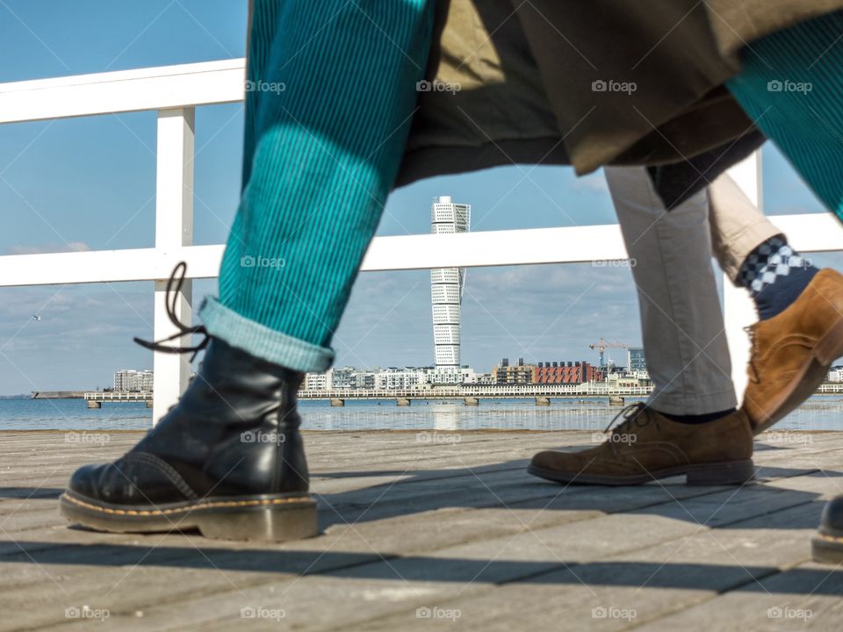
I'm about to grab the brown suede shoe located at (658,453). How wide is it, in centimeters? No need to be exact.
9cm
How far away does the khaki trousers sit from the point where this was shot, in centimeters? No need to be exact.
193cm
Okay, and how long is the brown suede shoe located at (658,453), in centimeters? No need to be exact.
29cm
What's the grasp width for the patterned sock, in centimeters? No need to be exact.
10cm
